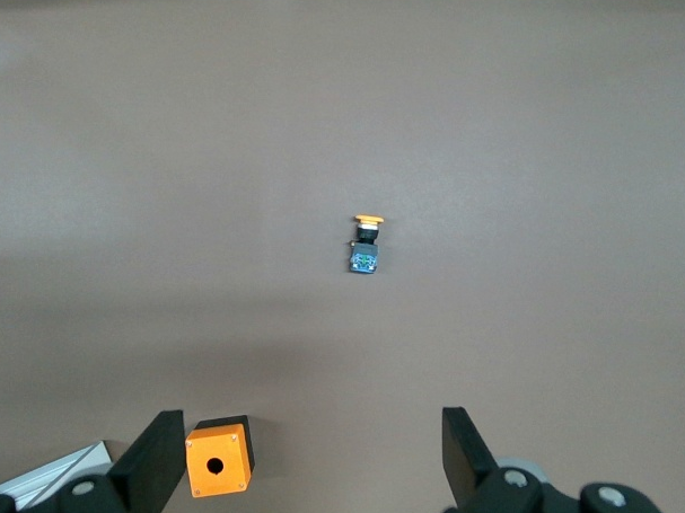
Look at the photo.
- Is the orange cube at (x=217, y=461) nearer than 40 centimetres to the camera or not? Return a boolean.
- False
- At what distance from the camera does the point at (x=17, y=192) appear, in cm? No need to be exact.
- Relative to the camera, the point at (x=17, y=192) sits at a depth of 61 centimetres.
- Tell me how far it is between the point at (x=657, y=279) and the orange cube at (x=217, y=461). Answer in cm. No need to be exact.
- Between the point at (x=657, y=279) and the orange cube at (x=217, y=461), the distance is 67 centimetres.
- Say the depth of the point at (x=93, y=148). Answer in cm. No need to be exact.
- The camera is separated from the point at (x=93, y=148) by 61 centimetres.
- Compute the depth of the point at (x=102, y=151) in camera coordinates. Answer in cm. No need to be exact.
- The distance between the lens and the point at (x=102, y=151) is 61 centimetres.
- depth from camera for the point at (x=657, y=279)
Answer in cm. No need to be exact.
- The point at (x=657, y=279) has a depth from the camera of 63 centimetres.
